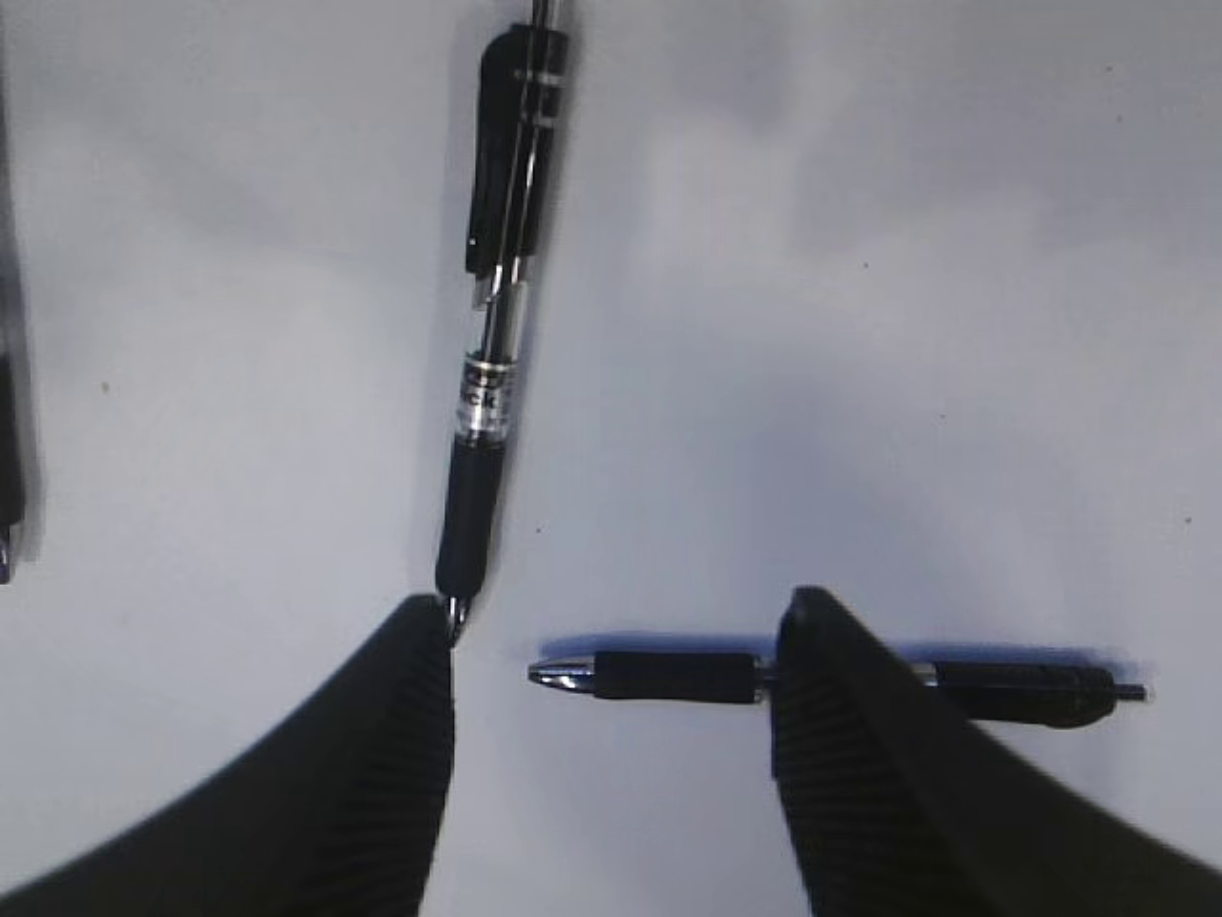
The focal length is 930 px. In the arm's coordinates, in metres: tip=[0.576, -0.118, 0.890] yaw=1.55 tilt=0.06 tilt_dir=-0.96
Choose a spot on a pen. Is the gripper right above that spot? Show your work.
Pen: at (524, 62)
Going straight down, the gripper lands at: (617, 350)
Gap right in the picture ≈ -0.018 m
Gap up in the picture ≈ 0.058 m
Picture right, in the arm's axes = (cos(yaw), sin(yaw)) = (cos(1.55), sin(1.55)) = (0.021, 1.000)
Picture up, in the arm's axes = (-sin(yaw), cos(yaw)) = (-1.000, 0.021)
Move = gap right * picture right + gap up * picture up = -0.018 * (0.021, 1.000) + 0.058 * (-1.000, 0.021) = (-0.058, -0.017) m
Target = tip + move = (0.576, -0.118) + (-0.058, -0.017) = (0.518, -0.135) m
Length of the move = sqrt((-0.058)^2 + (-0.017)^2) = 0.060 m
Lined up (within 0.02 m)? 0.060 >= 0.02, so no
